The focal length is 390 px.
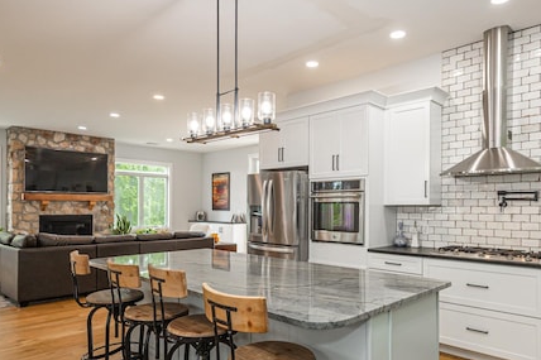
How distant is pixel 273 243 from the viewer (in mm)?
4553

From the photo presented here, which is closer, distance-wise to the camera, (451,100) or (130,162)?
(451,100)

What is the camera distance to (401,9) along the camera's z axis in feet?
10.3

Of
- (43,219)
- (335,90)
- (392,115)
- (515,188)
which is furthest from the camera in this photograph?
(43,219)

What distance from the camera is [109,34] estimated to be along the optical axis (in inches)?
149

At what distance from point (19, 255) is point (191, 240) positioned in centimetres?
219

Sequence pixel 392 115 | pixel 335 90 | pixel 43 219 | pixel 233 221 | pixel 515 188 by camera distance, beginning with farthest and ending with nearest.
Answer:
pixel 233 221 > pixel 43 219 > pixel 335 90 > pixel 392 115 > pixel 515 188

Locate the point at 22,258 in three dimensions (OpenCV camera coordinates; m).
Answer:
(-3.05, 0.98, 5.04)

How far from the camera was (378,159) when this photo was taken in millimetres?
4025

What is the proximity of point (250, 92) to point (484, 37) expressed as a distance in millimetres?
2972

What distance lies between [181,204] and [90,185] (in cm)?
264

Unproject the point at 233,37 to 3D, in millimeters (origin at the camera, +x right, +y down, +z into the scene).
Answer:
(-333, -1312, 3782)

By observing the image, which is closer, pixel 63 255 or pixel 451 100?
pixel 451 100

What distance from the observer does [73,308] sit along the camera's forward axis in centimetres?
494

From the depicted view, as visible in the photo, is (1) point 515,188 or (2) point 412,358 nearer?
(2) point 412,358

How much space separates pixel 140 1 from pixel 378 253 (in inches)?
117

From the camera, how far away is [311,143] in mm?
4464

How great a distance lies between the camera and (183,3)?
10.4 feet

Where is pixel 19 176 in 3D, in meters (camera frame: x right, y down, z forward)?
(-4.92, -0.05, 8.17)

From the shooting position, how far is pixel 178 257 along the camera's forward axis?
338 cm

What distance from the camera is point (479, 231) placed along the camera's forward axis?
3603mm

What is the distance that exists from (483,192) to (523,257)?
78cm

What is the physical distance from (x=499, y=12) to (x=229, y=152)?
8.12 meters
